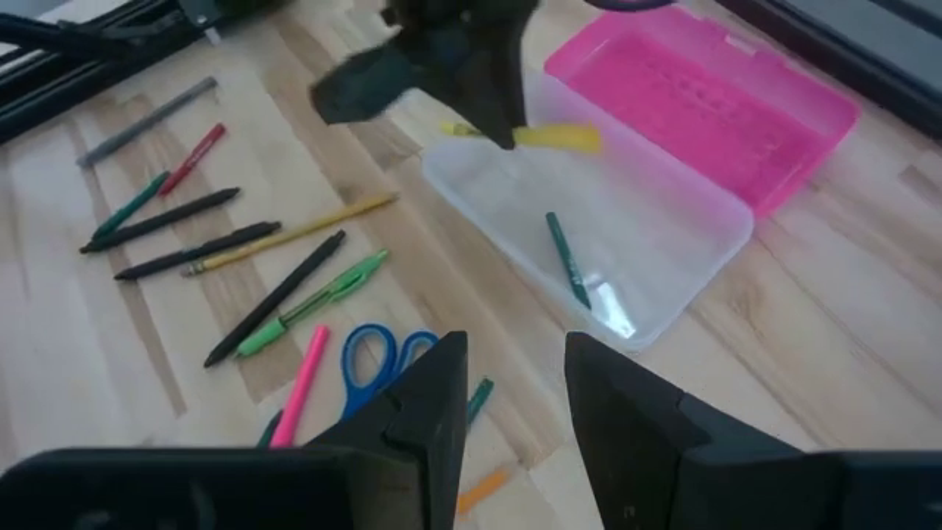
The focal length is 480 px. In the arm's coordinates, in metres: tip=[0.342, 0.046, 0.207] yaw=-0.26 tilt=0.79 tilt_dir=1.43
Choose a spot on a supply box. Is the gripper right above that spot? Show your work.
Supply box: at (649, 251)
Where the gripper would land: (527, 436)
Gap right in the picture ≈ 0.095 m
Gap up in the picture ≈ 0.129 m
Picture right, in the arm's axes = (cos(yaw), sin(yaw)) = (cos(-0.26), sin(-0.26)) = (0.966, -0.257)
Picture up, in the arm's axes = (-sin(yaw), cos(yaw)) = (0.257, 0.966)
Move = gap right · picture right + gap up · picture up = 0.095 · (0.966, -0.257) + 0.129 · (0.257, 0.966) = (0.125, 0.100) m
Goal = tip + move = (0.342, 0.046) + (0.125, 0.100) = (0.467, 0.146) m
Length of the move = √(0.125² + 0.100²) = 0.160 m
Lined up (within 0.02 m)? 0.160 ≥ 0.02, so no
